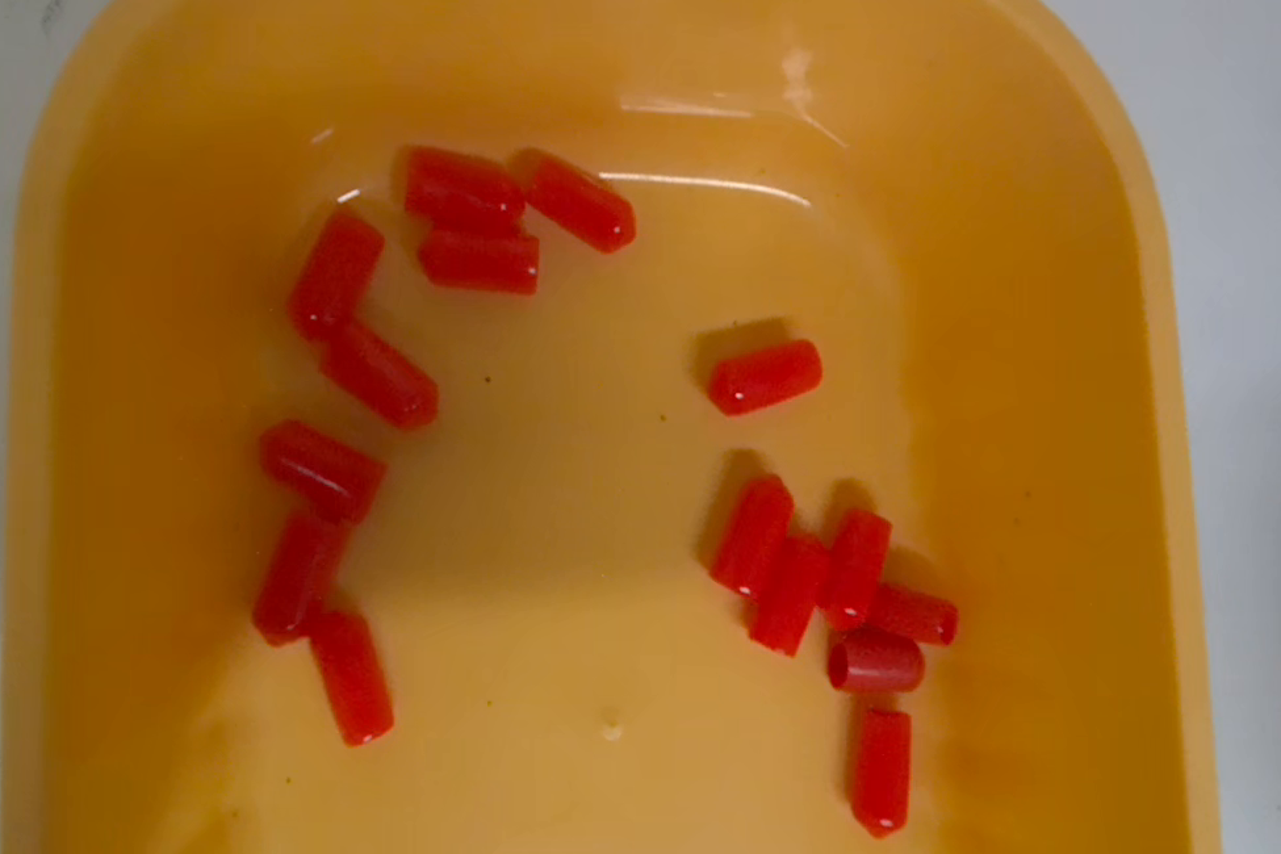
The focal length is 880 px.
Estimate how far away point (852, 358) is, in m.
0.196
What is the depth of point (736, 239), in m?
0.193
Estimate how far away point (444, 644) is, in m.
0.175
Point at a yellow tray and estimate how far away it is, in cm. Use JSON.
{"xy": [858, 129], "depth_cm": 17.7}
